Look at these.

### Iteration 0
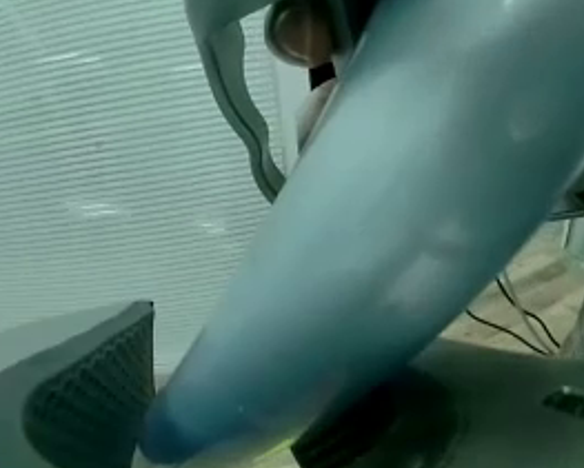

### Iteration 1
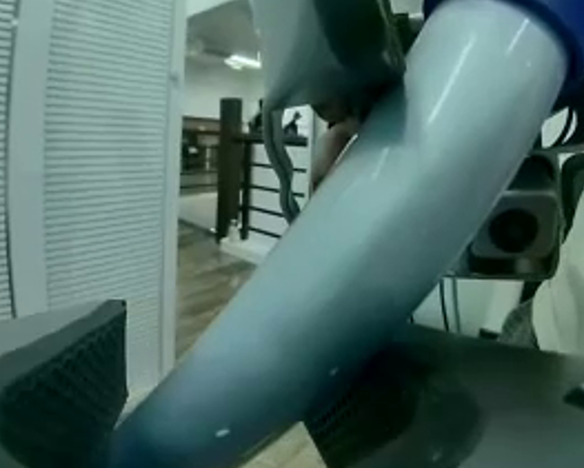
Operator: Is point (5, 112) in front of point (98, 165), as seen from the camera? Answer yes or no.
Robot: Yes
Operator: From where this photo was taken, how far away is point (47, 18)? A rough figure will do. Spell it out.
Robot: Twenty-two inches
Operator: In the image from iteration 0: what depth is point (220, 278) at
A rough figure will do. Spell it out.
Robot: Forty-three inches
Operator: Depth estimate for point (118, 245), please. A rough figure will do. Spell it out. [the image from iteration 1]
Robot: Thirty-seven inches
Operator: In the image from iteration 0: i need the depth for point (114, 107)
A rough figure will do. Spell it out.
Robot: Thirty inches
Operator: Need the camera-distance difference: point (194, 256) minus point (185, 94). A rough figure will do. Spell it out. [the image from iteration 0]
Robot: Nine inches
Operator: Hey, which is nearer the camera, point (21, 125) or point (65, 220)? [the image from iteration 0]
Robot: Point (21, 125)
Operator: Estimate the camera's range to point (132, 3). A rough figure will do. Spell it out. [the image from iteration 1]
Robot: Twenty-nine inches
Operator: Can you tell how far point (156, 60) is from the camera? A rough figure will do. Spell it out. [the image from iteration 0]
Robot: Thirty inches
